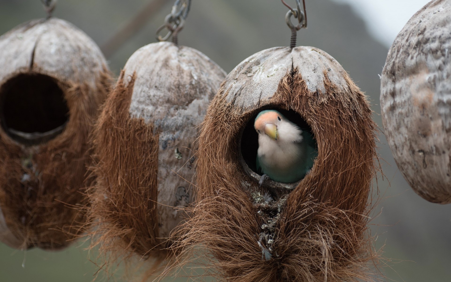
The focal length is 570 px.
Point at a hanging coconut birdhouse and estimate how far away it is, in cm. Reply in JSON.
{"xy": [278, 199], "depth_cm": 58.8}
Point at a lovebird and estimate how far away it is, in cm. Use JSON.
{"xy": [282, 148], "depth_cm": 59.9}
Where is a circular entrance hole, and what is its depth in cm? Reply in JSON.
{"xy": [253, 146], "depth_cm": 69.0}
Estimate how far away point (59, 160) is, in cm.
73.5
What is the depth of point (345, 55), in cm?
90.2
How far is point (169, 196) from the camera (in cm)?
64.4
